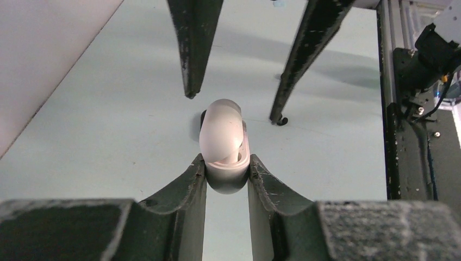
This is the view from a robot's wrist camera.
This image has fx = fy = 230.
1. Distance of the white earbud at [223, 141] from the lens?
Approximately 0.120 m
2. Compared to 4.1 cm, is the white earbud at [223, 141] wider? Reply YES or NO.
NO
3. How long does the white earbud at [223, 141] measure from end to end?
Approximately 0.056 m
